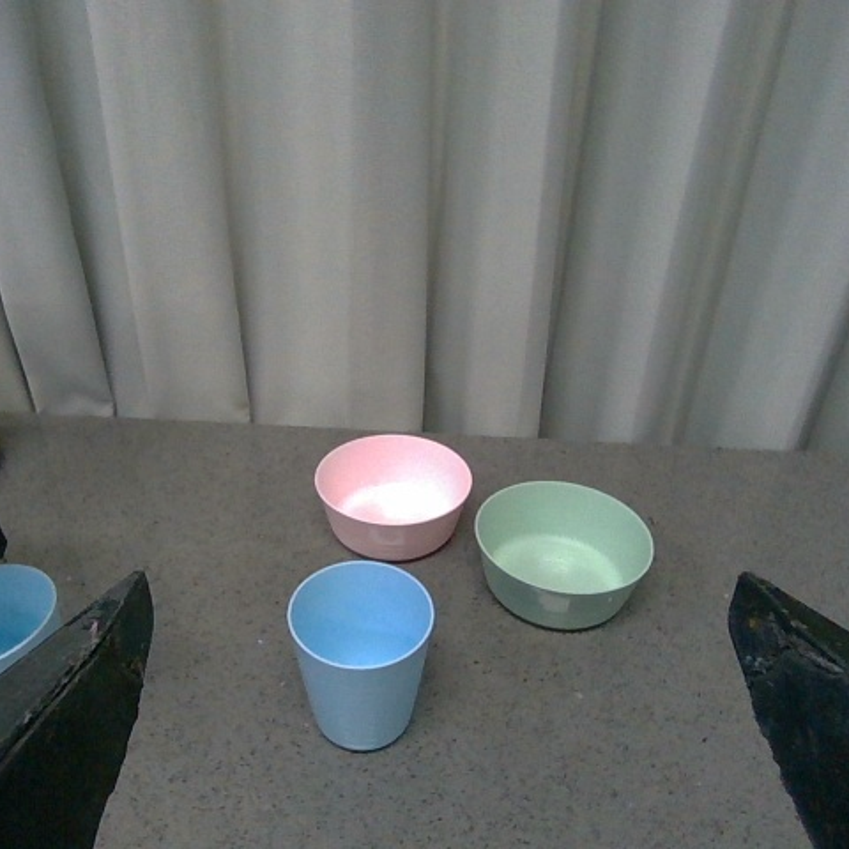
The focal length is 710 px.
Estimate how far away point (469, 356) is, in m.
0.660
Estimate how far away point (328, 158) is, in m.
0.561
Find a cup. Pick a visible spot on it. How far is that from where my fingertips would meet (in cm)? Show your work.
Where the fingertips would meet: at (424, 591), depth ≈ 10.0 cm
Cup: at (361, 618), depth ≈ 41.4 cm
Ahead = object depth - fingertip depth = 41.4 - 10.0 = 31.4 cm
Right of the fingertips ≈ -1.2 cm
Down from the fingertips ≈ 8.7 cm
Distance = √(ahead² + right² + down²) = √(31.4² + (-1.2)² + 8.7²) = 32.6 cm
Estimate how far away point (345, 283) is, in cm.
61.6
